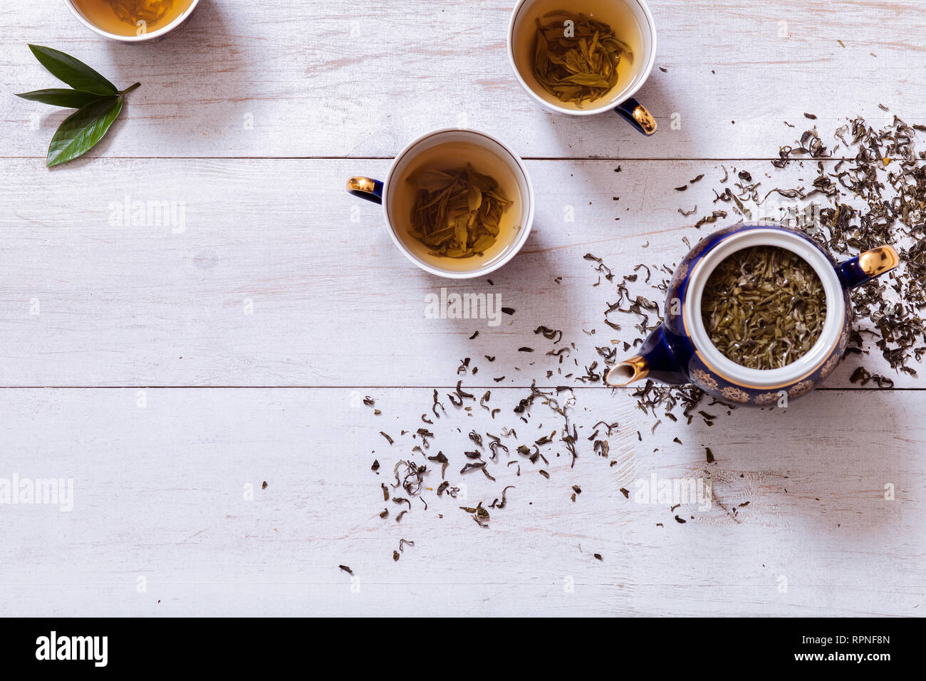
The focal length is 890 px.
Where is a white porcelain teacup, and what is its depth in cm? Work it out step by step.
Position in the image: (453, 157)
Edges: (349, 179), (533, 211)
Size in pixels = sqrt((533 - 349)**2 + (211 - 179)**2) = 187 px
True size ~ 10.9 cm
Distance = focal length * true size / size in pixels = 890 * 10.9 / 187 = 51.9 cm
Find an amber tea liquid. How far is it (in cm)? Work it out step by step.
Position in the image: (454, 162)
Edges: (389, 187), (521, 217)
Size in pixels = sqrt((521 - 389)**2 + (217 - 187)**2) = 135 px
True size ~ 7.9 cm
Distance = focal length * true size / size in pixels = 890 * 7.9 / 135 = 52.1 cm
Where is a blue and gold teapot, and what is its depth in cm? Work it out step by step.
Position in the image: (707, 361)
Edges: (607, 381), (899, 261)
Size in pixels = sqrt((899 - 607)**2 + (381 - 261)**2) = 316 px
True size ~ 17.0 cm
Distance = focal length * true size / size in pixels = 890 * 17.0 / 316 = 47.9 cm
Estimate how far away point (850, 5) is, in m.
0.56
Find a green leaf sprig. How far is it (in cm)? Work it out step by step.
Position in the image: (80, 98)
Edges: (63, 52), (87, 151)
Size in pixels = sqrt((87 - 63)**2 + (151 - 52)**2) = 102 px
True size ~ 6.4 cm
Distance = focal length * true size / size in pixels = 890 * 6.4 / 102 = 55.8 cm
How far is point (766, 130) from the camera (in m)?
0.56
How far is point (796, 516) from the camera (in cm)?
55.3
